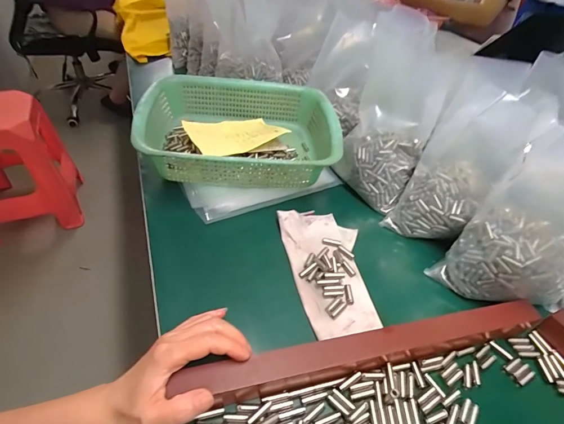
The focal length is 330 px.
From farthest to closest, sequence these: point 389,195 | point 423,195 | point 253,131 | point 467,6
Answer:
point 467,6 → point 253,131 → point 389,195 → point 423,195

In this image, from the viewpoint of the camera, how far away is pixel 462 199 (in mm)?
437

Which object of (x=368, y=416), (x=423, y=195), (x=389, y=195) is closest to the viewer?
(x=368, y=416)

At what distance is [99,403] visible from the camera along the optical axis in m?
0.272

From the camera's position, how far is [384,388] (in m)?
0.324

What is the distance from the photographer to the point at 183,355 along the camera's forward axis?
0.886ft

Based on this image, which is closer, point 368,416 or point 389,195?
point 368,416

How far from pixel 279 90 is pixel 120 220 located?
1.483 meters

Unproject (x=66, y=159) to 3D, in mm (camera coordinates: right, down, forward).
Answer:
(-904, -220, 1386)

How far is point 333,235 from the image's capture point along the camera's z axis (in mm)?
472

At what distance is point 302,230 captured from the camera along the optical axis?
463 millimetres

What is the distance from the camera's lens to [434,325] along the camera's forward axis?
344mm

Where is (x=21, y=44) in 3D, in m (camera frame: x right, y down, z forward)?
(-1.075, -0.691, 1.368)

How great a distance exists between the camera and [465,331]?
0.345m

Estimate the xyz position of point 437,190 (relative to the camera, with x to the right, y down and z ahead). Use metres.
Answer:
(0.209, -0.028, 0.445)

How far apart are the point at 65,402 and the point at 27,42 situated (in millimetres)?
1645

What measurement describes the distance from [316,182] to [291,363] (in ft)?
1.032

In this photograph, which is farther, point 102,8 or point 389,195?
point 102,8

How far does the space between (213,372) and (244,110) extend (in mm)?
461

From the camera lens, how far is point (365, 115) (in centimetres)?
49.8

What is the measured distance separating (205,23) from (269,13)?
0.182m

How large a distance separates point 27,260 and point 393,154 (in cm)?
135.5

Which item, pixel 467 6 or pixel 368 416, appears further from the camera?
pixel 467 6
